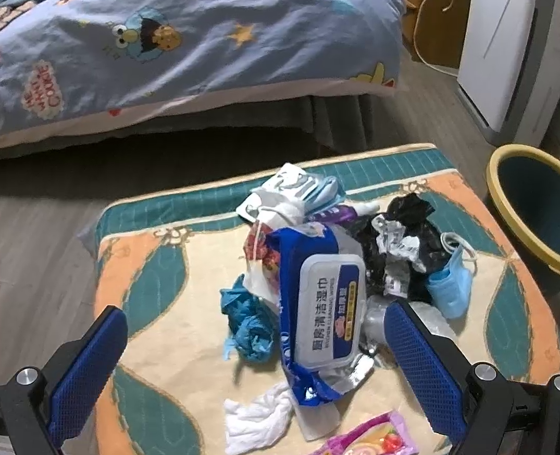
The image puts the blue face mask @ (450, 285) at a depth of 27.6 centimeters.
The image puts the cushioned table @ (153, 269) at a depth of 34.4 centimeters.
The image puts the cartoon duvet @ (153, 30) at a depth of 49.3 centimeters.
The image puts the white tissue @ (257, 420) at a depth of 23.5 centimeters.
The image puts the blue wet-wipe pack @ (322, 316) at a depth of 24.1 centimeters.
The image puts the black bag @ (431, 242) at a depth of 32.8 centimeters.
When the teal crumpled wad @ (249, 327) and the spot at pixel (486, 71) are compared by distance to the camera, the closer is the teal crumpled wad @ (249, 327).
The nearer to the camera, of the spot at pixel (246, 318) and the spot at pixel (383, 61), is the spot at pixel (246, 318).
